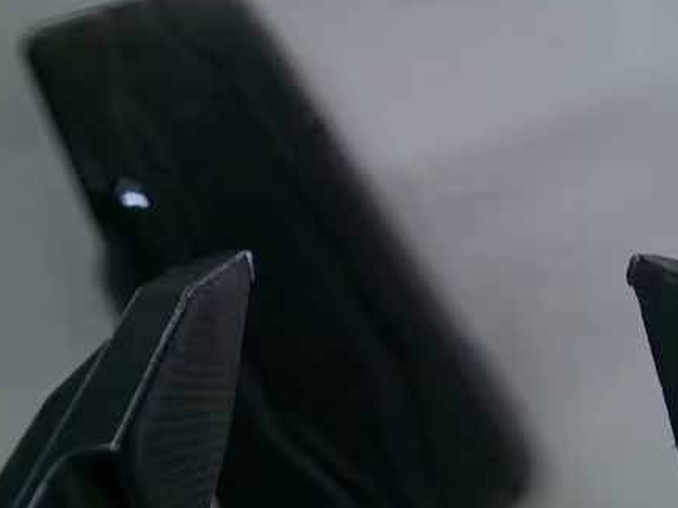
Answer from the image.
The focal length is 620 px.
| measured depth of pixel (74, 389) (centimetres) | 6.3 |
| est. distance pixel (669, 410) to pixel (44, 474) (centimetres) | 8.1 |
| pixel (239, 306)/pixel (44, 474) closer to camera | pixel (44, 474) |
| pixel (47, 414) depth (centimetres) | 6.2 |
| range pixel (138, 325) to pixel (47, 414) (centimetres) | 1.3 |
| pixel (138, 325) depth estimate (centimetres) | 7.0 |
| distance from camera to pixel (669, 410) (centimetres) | 8.9 |
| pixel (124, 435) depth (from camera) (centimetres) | 5.8 |
